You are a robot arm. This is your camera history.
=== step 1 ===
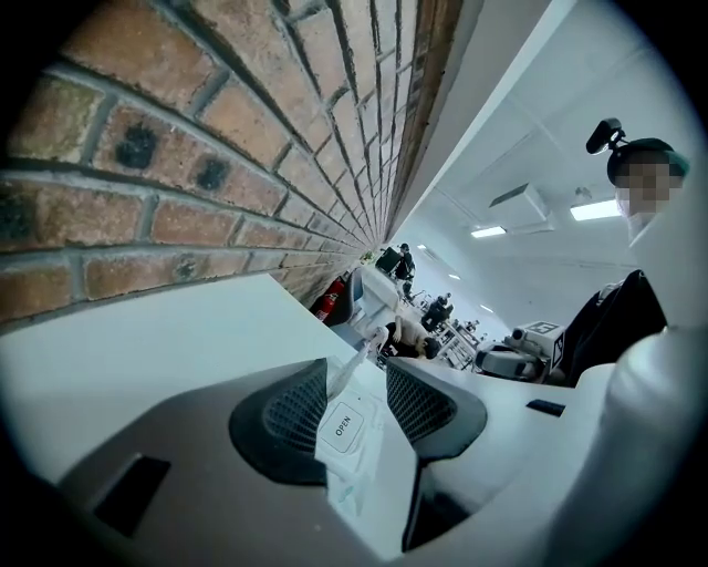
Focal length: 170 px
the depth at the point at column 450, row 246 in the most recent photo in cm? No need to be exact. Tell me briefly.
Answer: The depth is 440 cm.
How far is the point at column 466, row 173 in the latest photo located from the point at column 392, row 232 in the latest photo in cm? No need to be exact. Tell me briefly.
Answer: I get 175 cm.
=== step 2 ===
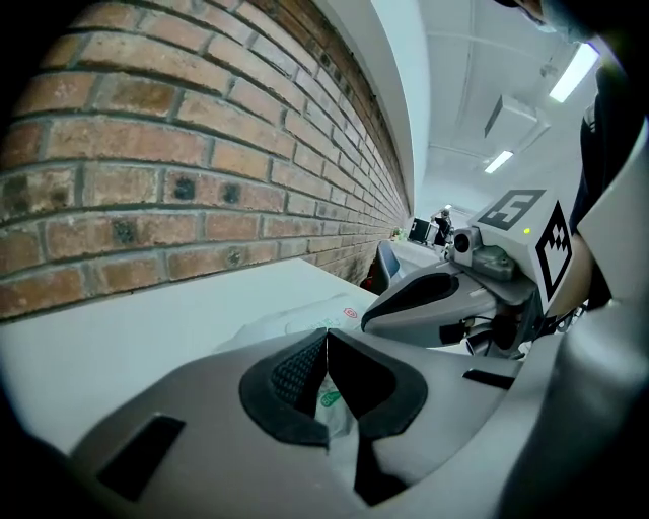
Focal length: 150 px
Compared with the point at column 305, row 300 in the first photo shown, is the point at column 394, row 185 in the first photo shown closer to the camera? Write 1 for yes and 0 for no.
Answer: 1
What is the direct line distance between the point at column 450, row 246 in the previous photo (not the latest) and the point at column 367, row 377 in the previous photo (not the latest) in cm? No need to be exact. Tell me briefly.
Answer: Around 507 cm, point to point.
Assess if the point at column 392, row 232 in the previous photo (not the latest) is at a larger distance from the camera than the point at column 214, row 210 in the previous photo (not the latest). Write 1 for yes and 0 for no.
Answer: 1
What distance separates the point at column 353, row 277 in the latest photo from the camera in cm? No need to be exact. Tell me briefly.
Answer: 106 cm, roughly.
